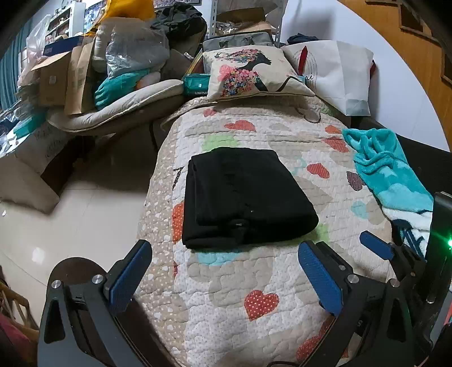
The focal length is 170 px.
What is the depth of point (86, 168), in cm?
83.6
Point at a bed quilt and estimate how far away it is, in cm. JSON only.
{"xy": [254, 288], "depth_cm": 19.6}
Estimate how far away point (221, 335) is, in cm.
15.5
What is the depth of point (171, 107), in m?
0.562
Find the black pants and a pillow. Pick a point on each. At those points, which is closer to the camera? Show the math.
Black pants: pixel (243, 198), depth ≈ 22.4 cm
Pillow: pixel (249, 73), depth ≈ 47.4 cm
Depths: 22.4 < 47.4
Closer: black pants
